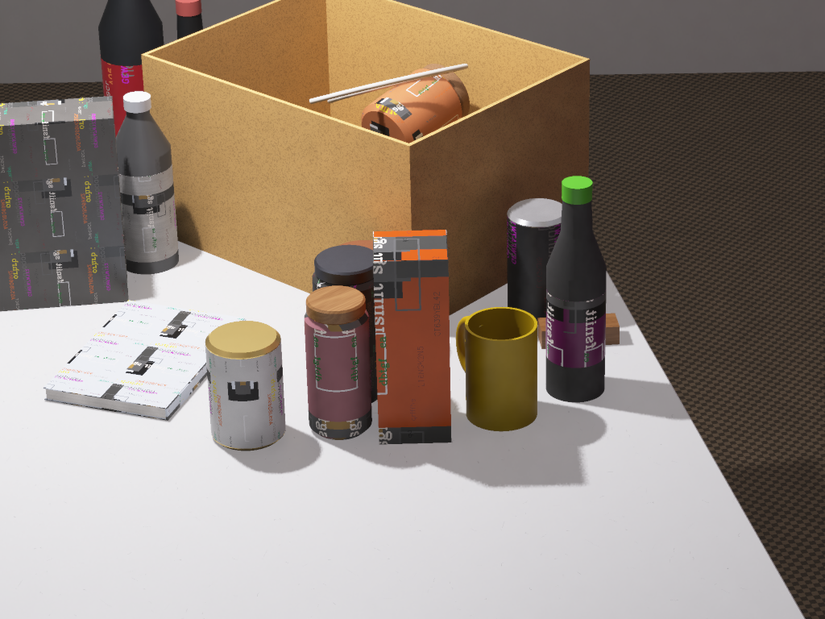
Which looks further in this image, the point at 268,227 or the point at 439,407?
the point at 268,227

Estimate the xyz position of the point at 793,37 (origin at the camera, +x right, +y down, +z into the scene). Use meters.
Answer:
(0.827, -0.589, 5.494)

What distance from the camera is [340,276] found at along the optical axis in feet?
8.17

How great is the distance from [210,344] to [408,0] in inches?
121.85

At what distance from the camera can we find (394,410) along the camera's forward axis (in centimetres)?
247.9

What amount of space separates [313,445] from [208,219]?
45.0 centimetres

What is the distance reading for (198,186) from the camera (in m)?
2.85

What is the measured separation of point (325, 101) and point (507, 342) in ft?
2.33

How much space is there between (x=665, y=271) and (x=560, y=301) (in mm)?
2208

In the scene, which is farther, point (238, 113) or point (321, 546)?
point (238, 113)

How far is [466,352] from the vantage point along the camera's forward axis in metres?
2.50

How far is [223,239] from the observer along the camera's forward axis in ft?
9.36

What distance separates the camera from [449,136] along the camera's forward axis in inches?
103.93

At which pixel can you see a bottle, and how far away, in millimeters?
(576,301), 2509 millimeters

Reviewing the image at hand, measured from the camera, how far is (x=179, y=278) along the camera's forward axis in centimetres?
282.7

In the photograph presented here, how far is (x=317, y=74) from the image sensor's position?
3061 mm

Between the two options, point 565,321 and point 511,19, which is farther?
point 511,19

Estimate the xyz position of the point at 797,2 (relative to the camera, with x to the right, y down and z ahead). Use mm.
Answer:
(828, -660, 5457)
